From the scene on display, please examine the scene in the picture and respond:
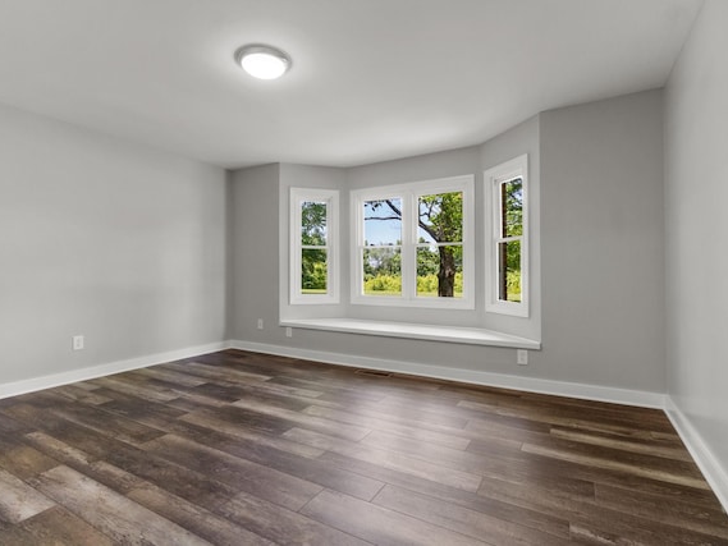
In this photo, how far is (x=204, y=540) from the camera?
1.55m

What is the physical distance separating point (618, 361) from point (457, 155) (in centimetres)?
262

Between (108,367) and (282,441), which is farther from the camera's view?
(108,367)

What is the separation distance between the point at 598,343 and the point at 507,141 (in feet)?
6.75

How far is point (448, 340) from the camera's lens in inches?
155

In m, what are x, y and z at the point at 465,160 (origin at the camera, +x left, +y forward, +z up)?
(-1.13, 4.50, 1.27)

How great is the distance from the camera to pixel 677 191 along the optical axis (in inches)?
107

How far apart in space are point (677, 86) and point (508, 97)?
1.07 meters

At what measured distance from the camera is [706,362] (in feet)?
7.09

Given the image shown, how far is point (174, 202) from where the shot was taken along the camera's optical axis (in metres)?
4.64

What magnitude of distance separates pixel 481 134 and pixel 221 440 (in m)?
3.62

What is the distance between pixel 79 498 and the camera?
1.82 m

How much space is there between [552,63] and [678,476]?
2.56 metres

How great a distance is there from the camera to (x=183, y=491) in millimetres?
1890

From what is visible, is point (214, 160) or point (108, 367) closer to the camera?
point (108, 367)

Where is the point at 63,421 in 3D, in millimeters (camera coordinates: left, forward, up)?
(2118, 2730, -1045)

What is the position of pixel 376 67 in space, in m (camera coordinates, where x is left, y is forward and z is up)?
(-0.09, 2.73, 1.42)

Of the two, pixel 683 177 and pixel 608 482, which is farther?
pixel 683 177

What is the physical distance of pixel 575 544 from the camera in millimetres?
1569

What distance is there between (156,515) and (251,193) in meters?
4.20

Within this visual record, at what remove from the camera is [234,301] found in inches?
213

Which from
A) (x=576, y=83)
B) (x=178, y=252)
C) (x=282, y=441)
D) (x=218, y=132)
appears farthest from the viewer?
(x=178, y=252)

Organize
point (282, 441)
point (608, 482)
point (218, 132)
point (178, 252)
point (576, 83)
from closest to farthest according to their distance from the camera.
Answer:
point (608, 482) → point (282, 441) → point (576, 83) → point (218, 132) → point (178, 252)
